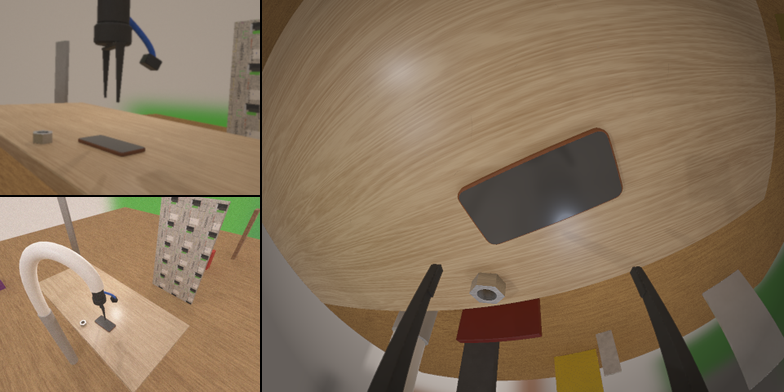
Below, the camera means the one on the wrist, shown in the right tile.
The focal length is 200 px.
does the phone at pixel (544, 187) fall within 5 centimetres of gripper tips no
